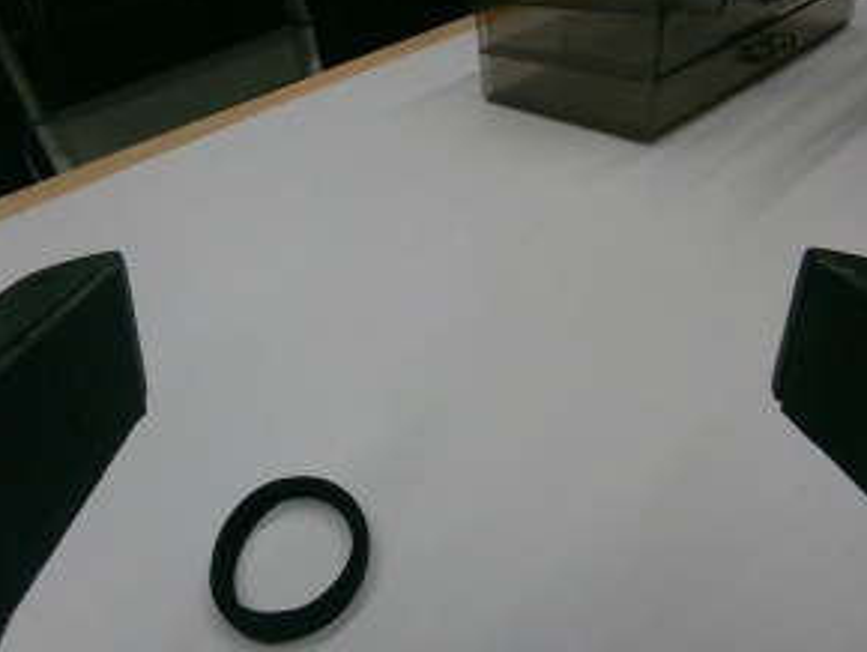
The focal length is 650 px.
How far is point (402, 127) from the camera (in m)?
0.44
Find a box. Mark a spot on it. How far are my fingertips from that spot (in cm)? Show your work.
Where the fingertips would meet: pixel (470, 304), depth ≈ 11.2 cm
Box: pixel (635, 25), depth ≈ 33.1 cm
Forward = object depth - fingertip depth = 33.1 - 11.2 = 21.9 cm
Right of the fingertips ≈ 10.4 cm
Down from the fingertips ≈ -13.9 cm
Straight-line distance = √(forward² + right² + down²) = √(21.9² + 10.4² + (-13.9)²) = 27.9 cm
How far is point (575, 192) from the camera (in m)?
0.33
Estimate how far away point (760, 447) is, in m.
0.19
